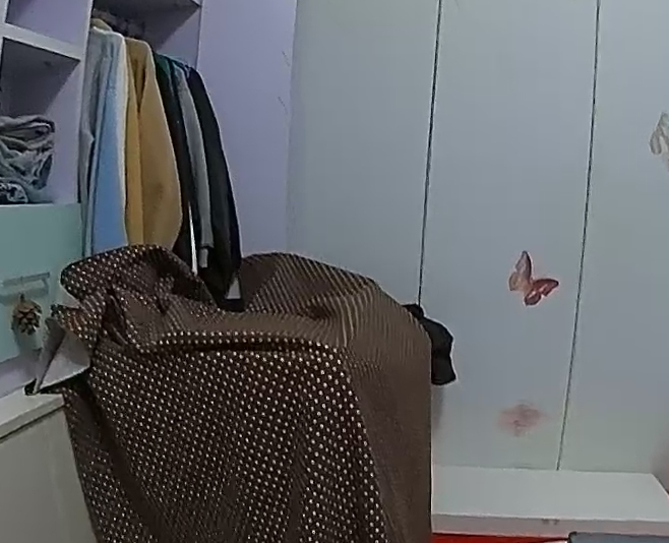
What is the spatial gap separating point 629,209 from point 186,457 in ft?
3.839

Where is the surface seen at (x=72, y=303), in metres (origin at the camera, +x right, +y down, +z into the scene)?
(-0.422, 0.033, 0.946)

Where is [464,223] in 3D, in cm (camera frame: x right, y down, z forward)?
(31.2, -12.3, 151.0)

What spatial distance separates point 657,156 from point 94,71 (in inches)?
50.31

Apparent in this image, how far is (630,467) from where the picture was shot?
1.448 metres

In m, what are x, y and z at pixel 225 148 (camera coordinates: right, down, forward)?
(-0.274, -0.311, 1.531)

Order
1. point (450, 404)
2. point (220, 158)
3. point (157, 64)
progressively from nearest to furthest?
point (157, 64)
point (220, 158)
point (450, 404)

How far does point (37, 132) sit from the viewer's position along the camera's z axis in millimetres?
1026

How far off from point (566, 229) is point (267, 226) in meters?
0.730

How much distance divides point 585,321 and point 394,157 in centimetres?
62.3

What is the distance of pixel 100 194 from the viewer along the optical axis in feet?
3.512

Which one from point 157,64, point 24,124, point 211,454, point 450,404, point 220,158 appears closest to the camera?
point 211,454

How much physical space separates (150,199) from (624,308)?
112.2 centimetres

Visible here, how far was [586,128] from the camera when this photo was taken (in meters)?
1.435

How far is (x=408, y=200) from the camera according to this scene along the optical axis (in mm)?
1535

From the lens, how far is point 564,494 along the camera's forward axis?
1332mm

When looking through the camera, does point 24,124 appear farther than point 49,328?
Yes

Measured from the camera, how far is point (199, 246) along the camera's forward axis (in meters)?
1.352

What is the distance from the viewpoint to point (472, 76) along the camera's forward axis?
148.5 centimetres

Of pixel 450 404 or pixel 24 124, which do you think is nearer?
pixel 24 124

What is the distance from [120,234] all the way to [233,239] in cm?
40.0

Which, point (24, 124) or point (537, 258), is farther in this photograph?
point (537, 258)

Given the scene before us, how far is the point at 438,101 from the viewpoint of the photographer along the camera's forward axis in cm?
150.4
